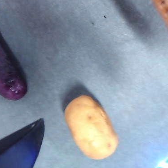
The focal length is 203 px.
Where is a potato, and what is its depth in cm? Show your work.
Location: (91, 127)
Endpoints: (75, 98), (106, 157)
Span in pixels = √((106 − 75)² + (157 − 98)²) = 67 px
Physical span ≈ 8.9 cm
Depth = focal length × physical span / span in pixels = 203 × 8.9 / 67 = 27.0 cm
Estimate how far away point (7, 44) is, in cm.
30.9
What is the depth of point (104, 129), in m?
0.27
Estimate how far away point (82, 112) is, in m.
0.26
